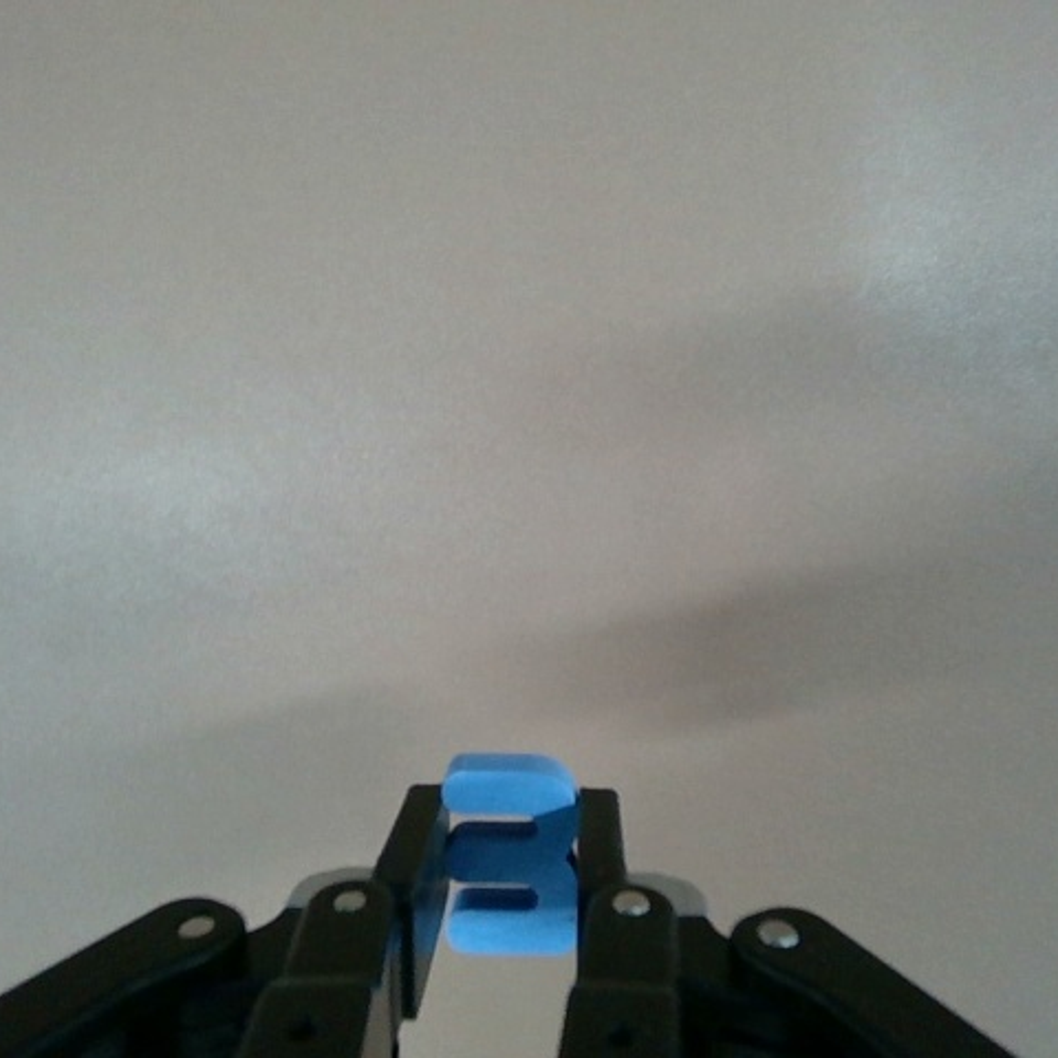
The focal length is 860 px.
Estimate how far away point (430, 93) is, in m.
0.235
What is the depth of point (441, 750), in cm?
25.9
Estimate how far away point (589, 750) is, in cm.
25.9
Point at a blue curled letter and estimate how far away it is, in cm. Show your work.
Position in the image: (516, 904)
Edges: (510, 754), (510, 953)
Apparent span = 953 - 754 = 199 px
Real span ≈ 3.5 cm
Depth = focal length × real span / apparent span = 860 × 3.5 / 199 = 15.1 cm
